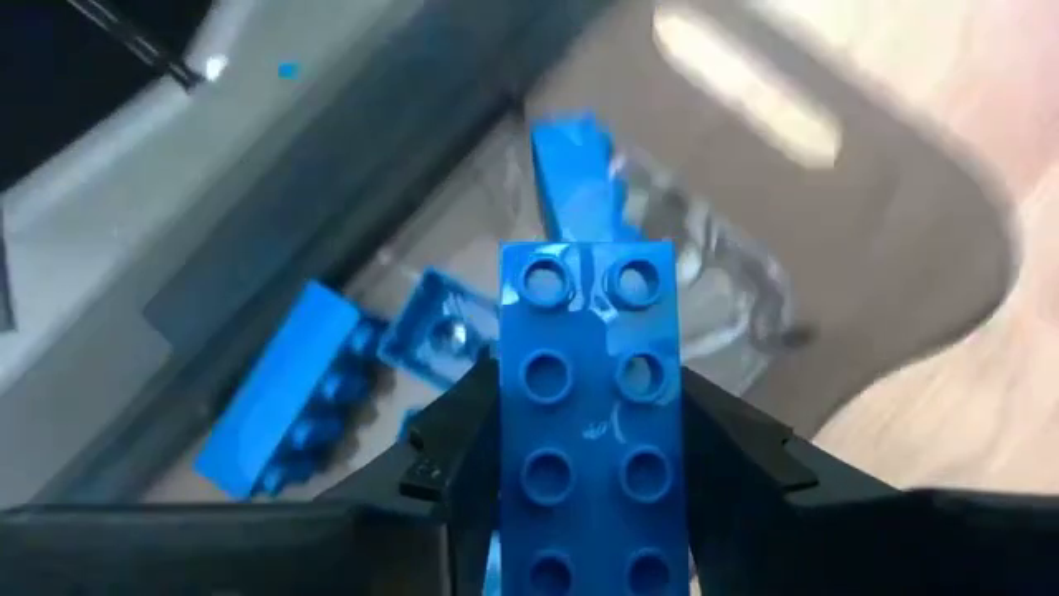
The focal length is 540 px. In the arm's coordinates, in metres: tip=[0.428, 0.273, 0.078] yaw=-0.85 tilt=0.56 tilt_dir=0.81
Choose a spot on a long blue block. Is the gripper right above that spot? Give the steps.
Long blue block: at (589, 389)
Spot straight below the gripper: (583, 396)
Gap right in the image ≈ 0.000 m
Gap up in the image ≈ 0.000 m
Image right, in the arm's axes = (cos(yaw), sin(yaw)) = (cos(-0.85), sin(-0.85)) = (0.660, -0.751)
Image up, in the arm's axes = (-sin(yaw), cos(yaw)) = (0.751, 0.660)
Move = gap right × image right + gap up × image up = 0.000 × (0.660, -0.751) + 0.000 × (0.751, 0.660) = (0.000, 0.000) m
Target = tip + move = (0.428, 0.273) + (0.000, 0.000) = (0.428, 0.273) m
Length of the move = √(0.000² + 0.000²) = 0.000 m
Lined up (within 0.02 m)? 0.000 < 0.02, so yes
